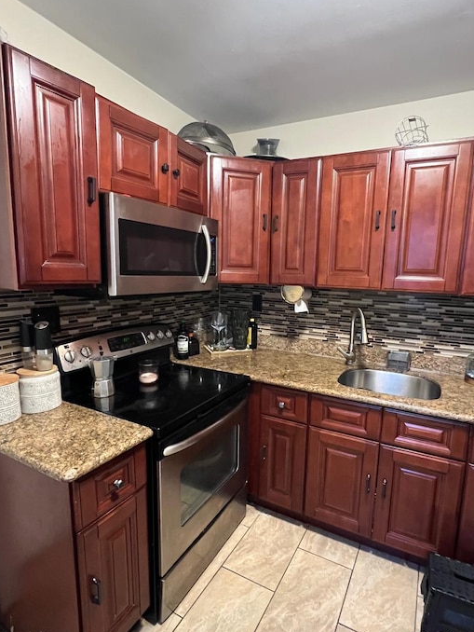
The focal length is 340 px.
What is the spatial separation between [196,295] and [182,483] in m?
1.39

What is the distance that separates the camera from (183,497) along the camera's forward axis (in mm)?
1440

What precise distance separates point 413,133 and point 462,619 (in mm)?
2346

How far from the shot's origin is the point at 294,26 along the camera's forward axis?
1.41 metres

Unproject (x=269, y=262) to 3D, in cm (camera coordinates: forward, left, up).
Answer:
(212, -21, 33)

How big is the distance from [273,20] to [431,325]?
1.70 m

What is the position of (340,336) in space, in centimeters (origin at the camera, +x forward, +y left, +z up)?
(223, -70, -14)

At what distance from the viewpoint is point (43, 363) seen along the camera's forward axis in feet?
4.58

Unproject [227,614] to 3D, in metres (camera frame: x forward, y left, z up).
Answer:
(1.38, 0.04, -1.25)

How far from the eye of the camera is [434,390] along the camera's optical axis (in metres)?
1.79

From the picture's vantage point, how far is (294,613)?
1375 mm

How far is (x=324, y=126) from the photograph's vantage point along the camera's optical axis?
2.19 meters

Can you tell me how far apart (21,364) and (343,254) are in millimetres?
1651

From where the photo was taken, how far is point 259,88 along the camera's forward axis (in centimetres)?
189

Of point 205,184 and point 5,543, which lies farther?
point 205,184

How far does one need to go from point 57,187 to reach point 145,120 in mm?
574

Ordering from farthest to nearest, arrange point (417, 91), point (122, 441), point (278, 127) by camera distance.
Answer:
point (278, 127) > point (417, 91) > point (122, 441)

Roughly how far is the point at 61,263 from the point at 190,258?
663 millimetres

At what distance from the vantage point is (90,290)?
147 centimetres

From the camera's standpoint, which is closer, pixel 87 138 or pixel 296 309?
pixel 87 138

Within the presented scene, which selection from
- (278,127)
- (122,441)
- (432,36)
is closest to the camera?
(122,441)

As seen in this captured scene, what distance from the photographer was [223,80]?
184cm

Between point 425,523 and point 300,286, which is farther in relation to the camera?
point 300,286
